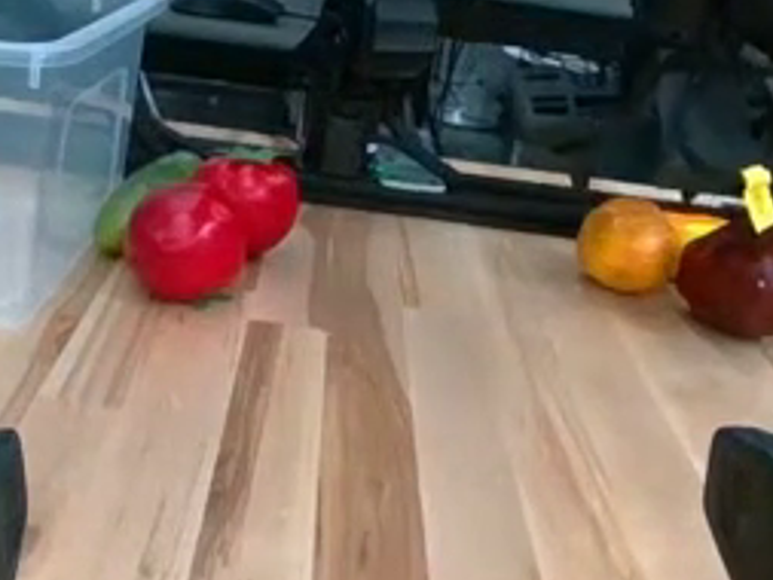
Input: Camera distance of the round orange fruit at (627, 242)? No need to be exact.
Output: approximately 64 cm
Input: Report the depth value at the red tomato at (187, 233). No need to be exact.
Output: approximately 54 cm
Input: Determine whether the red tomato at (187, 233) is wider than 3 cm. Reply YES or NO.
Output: YES
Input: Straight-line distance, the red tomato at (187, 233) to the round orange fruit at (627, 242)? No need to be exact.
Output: approximately 30 cm
